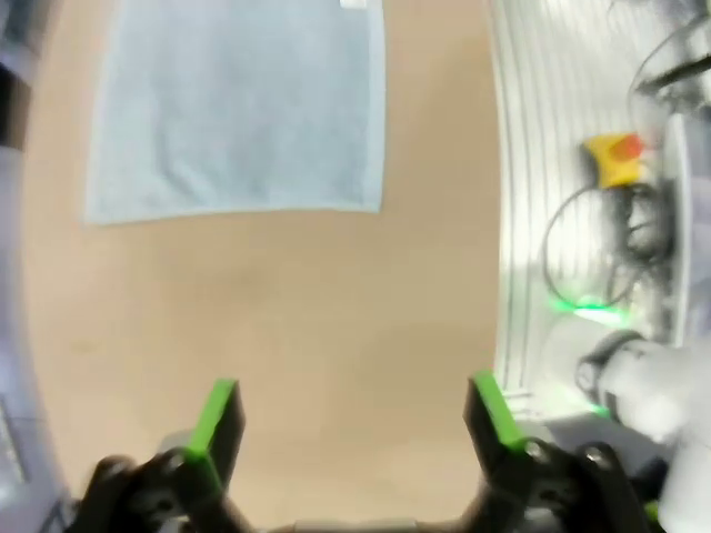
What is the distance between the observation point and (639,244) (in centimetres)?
58.0

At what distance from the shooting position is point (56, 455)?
42.9 cm

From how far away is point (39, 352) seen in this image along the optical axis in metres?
0.411

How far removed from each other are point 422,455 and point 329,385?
0.487 feet

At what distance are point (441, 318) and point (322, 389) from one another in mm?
153

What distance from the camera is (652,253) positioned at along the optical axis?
0.565m

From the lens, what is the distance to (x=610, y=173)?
51.0 cm

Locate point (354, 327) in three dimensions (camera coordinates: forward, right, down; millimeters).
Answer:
(429, 1, 57)

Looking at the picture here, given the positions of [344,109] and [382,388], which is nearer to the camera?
[344,109]

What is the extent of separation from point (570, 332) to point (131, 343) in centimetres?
59.6

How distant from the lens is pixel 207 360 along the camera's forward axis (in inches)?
16.69

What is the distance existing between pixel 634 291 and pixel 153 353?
682mm

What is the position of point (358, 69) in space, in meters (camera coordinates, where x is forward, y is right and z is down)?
(0.402, 0.004, -0.223)

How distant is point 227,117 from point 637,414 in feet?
1.889

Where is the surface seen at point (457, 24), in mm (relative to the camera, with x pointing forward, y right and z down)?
(402, 121, -293)

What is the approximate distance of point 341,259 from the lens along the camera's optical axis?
0.421m

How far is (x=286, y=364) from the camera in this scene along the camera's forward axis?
42.9 cm

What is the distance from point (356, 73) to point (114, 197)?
304mm

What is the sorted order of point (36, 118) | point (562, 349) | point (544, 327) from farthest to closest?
1. point (544, 327)
2. point (562, 349)
3. point (36, 118)

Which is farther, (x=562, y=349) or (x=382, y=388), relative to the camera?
(x=562, y=349)

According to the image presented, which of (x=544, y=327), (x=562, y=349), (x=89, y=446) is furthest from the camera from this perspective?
(x=544, y=327)

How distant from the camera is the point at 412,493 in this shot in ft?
1.507
